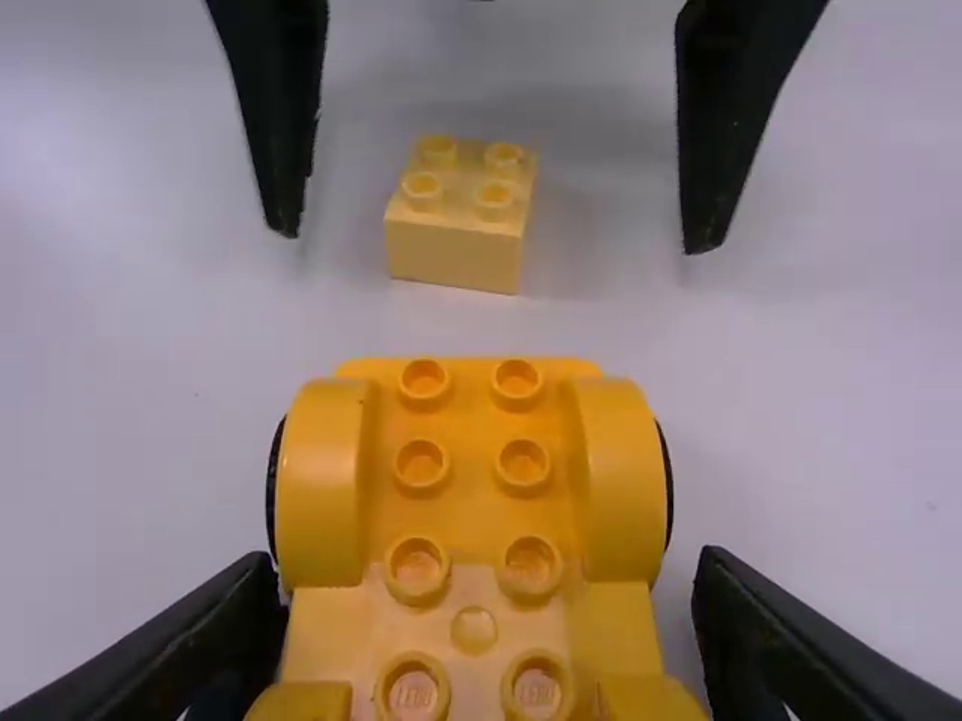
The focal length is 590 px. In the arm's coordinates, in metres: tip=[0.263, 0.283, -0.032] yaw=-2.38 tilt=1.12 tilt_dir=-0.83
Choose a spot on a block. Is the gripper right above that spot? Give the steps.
Block: at (459, 226)
Spot straight below the gripper: (487, 583)
Gap right in the picture ≈ -0.006 m
Gap up in the picture ≈ 0.076 m
Picture right, in the arm's axes = (cos(yaw), sin(yaw)) = (cos(-2.38), sin(-2.38)) = (-0.724, -0.690)
Picture up, in the arm's axes = (-sin(yaw), cos(yaw)) = (0.690, -0.724)
Move = gap right × picture right + gap up × picture up = -0.006 × (-0.724, -0.690) + 0.076 × (0.690, -0.724) = (0.057, -0.051) m
Target = tip + move = (0.263, 0.283) + (0.057, -0.051) = (0.320, 0.232) m
Length of the move = √(0.057² + (-0.051)²) = 0.076 m
Lined up (within 0.02 m)? 0.076 ≥ 0.02, so no
